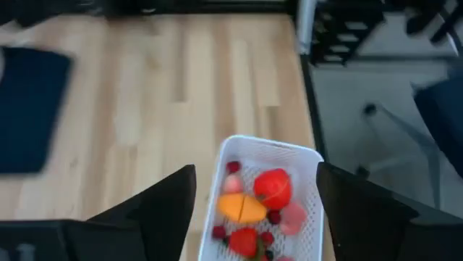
**Question:** Project the fingertip-to-strawberry vector onto the approach axis: how long is it?
[a] 16.6 cm
[b] 23.9 cm
[c] 11.6 cm
**Answer:** a

**Question:** To aim straight at the strawberry, how far up or down in the gripper's frame should the gripper travel?
[a] down by 20.2 cm
[b] up by 20.2 cm
**Answer:** a

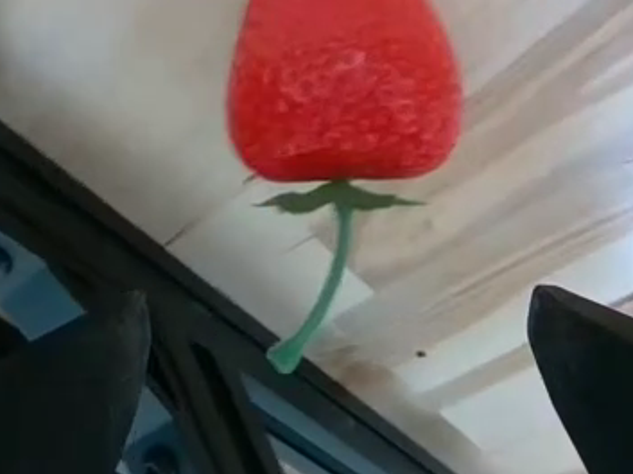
**Question:** To aim straight at the strawberry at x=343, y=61, how far up or down in the gripper's frame should the gripper travel?
[a] down by 4.7 cm
[b] up by 4.7 cm
**Answer:** b

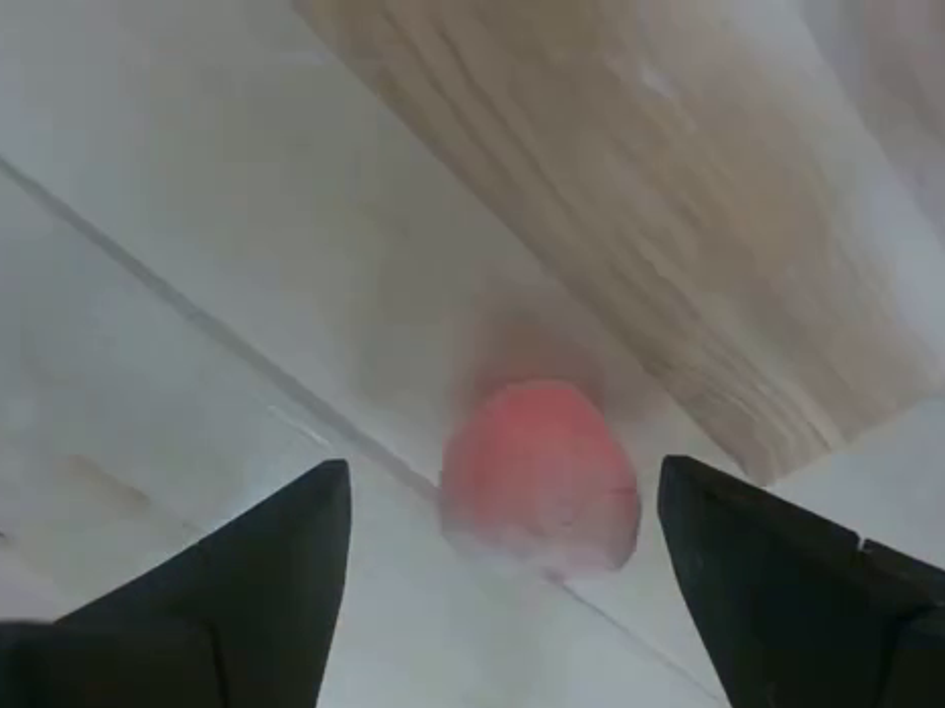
**Question:** To aim straight at the blurred pinkish-red fruit, how far up or down in the gripper's frame should the gripper travel?
**Answer:** up by 0.5 cm

